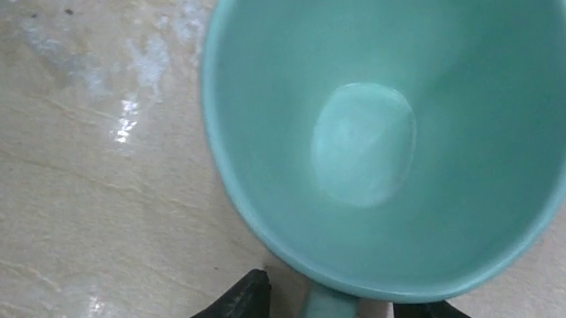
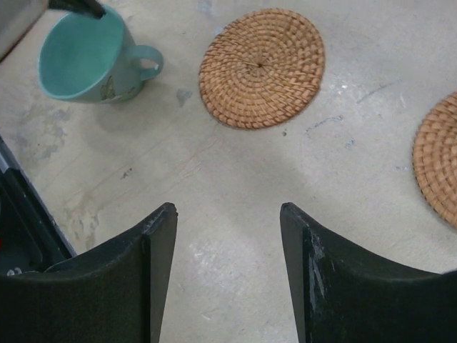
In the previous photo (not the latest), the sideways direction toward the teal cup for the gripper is right.
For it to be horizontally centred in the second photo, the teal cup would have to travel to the right.
